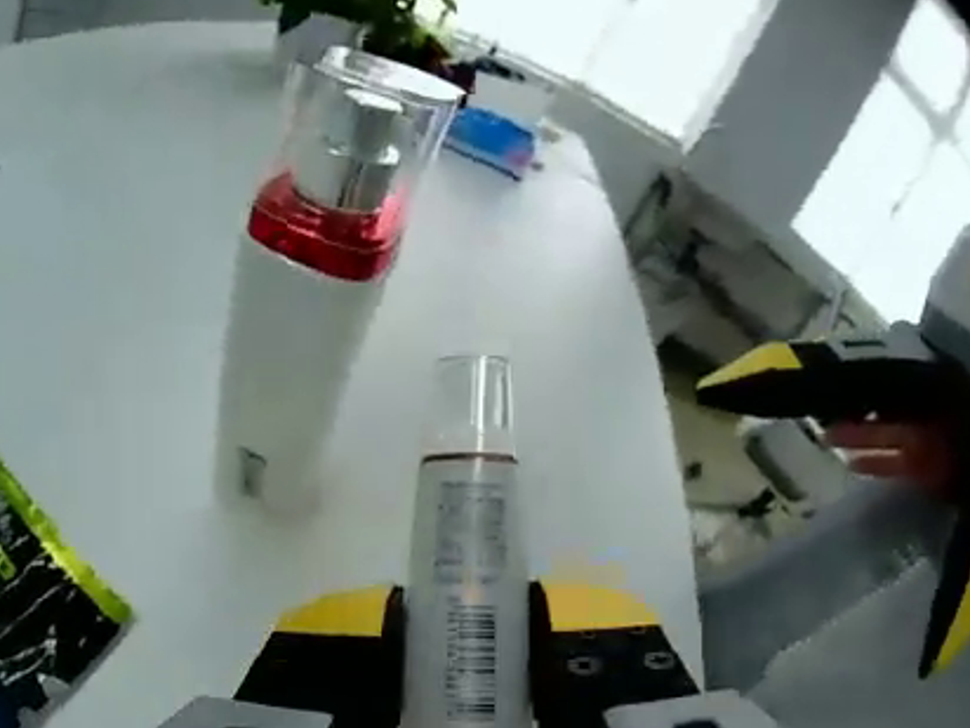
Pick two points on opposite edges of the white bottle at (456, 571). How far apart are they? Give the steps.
Real size ~ 2.6 cm
Edges: (410, 571), (526, 571)
Apparent size = 526 - 410 = 116 px
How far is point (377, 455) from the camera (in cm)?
23.8
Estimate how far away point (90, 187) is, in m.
0.291
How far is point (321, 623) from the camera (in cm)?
8.8
